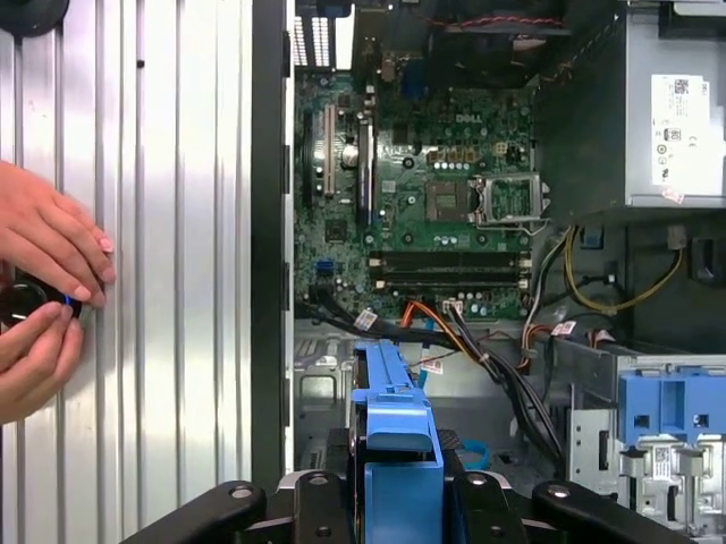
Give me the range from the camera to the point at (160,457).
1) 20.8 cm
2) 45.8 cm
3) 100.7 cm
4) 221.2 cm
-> 2
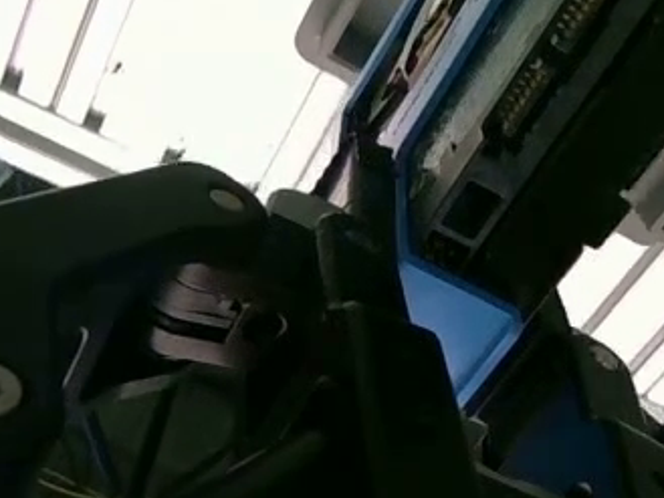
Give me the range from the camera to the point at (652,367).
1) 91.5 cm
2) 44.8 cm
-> 2
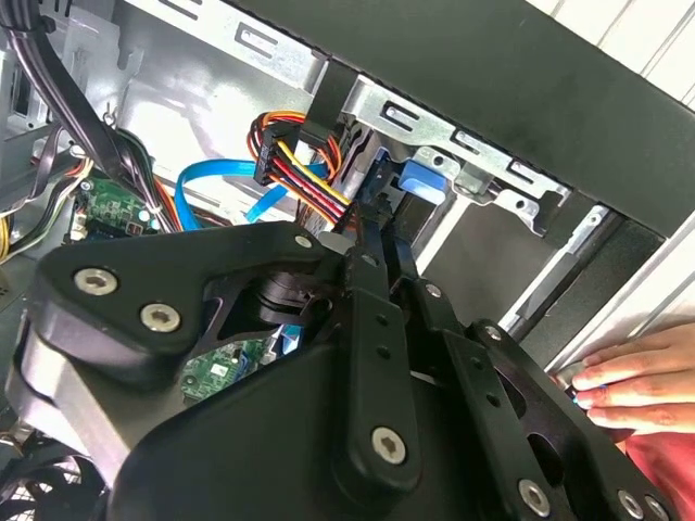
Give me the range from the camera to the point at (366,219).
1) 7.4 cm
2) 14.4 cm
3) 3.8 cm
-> 2
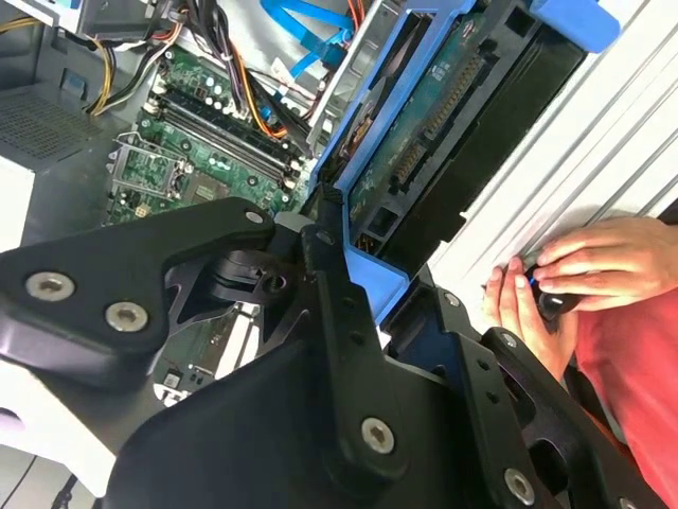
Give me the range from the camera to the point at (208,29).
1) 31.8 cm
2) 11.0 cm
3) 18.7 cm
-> 1
